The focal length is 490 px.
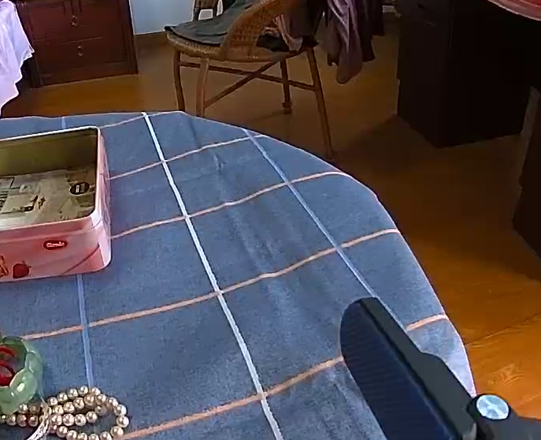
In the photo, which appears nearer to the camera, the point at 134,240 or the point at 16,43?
the point at 134,240

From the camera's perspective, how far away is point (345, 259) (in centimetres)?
34.0

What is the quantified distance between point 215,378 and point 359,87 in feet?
6.321

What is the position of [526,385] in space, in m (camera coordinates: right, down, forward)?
(0.600, 0.376, 0.941)

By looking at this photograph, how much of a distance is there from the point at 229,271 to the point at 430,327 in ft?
0.474

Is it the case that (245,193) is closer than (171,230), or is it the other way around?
(171,230)

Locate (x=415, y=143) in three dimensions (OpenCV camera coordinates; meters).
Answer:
(0.536, -0.256, 1.694)

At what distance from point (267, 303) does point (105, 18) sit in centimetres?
205.4

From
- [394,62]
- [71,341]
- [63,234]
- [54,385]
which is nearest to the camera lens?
[54,385]

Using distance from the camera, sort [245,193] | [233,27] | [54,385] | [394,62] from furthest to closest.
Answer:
[394,62]
[233,27]
[245,193]
[54,385]

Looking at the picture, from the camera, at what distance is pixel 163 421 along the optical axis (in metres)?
0.244

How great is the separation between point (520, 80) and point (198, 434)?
5.966ft

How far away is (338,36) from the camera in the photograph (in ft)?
3.849

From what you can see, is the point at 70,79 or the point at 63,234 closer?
the point at 63,234

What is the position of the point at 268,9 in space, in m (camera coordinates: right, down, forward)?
(0.015, -0.520, 1.140)

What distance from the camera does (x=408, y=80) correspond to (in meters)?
1.723

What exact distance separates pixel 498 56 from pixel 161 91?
1.403 m

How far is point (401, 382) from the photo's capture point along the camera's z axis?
0.291ft

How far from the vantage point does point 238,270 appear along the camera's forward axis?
34.1 centimetres

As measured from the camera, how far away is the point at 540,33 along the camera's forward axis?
1.513m

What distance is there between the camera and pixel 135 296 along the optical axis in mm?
321

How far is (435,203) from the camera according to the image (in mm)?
1429

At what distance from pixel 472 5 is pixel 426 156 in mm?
535
